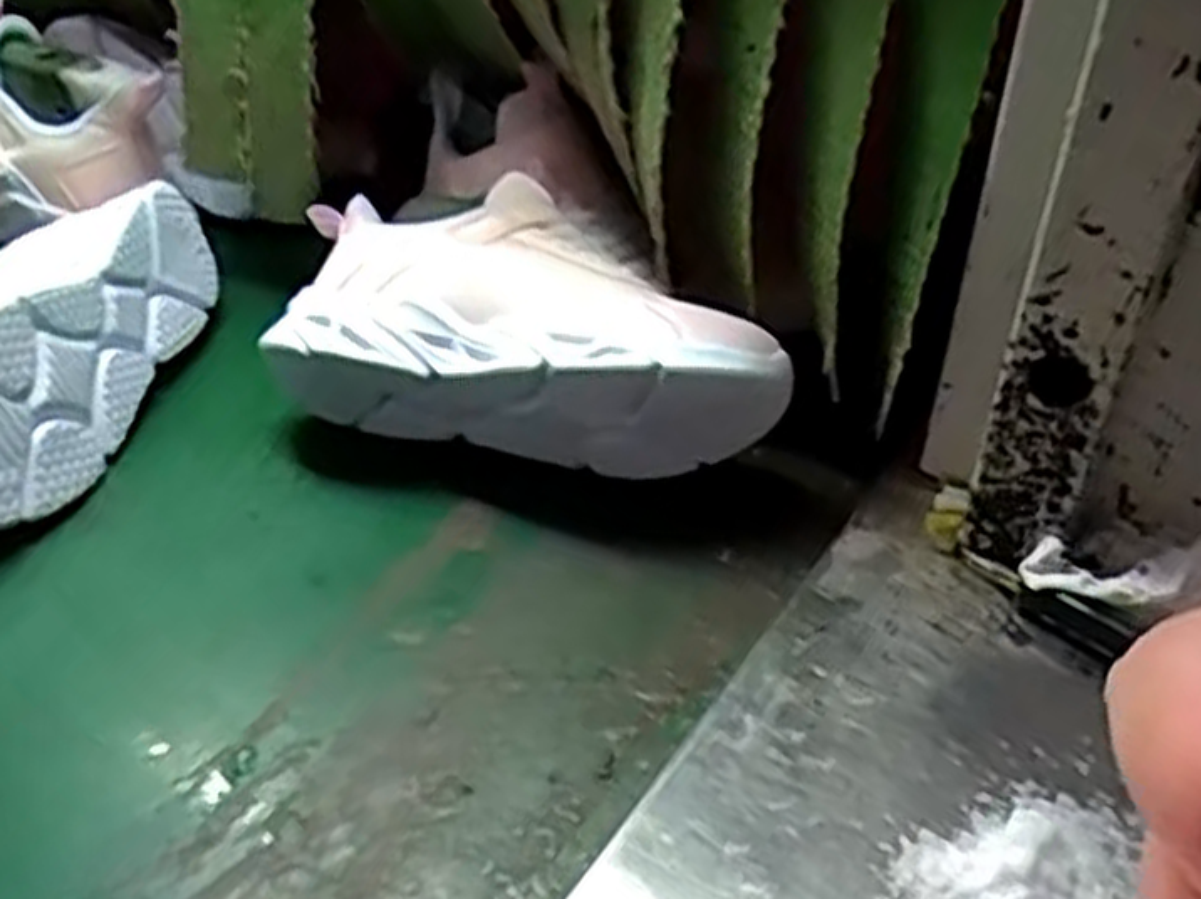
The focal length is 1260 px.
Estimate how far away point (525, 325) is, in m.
0.534
